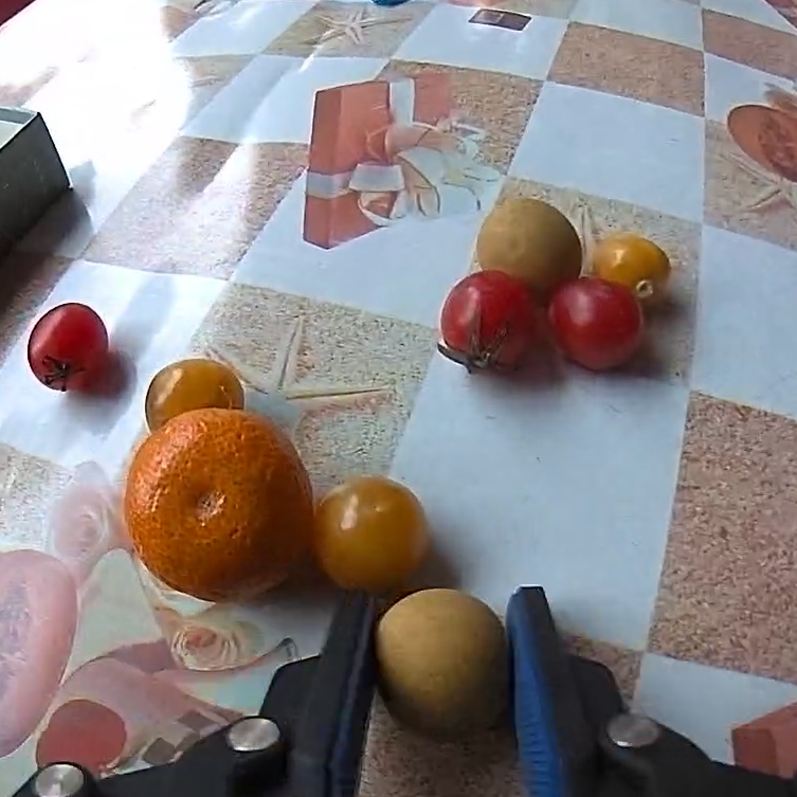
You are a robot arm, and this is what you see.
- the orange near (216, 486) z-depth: 11.0 cm
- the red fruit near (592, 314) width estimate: 2.1 cm
